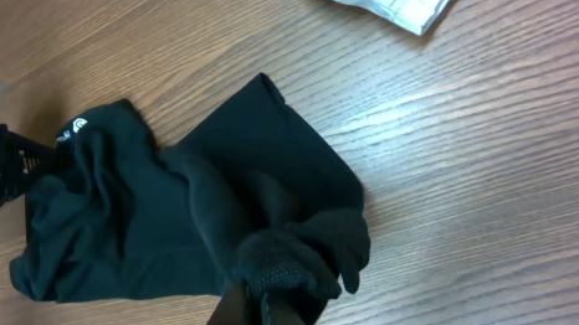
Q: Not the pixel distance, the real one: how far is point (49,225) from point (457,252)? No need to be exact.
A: 0.44 metres
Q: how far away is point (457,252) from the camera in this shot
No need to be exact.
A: 0.37 metres
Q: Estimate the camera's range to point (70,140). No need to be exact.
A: 0.46 metres
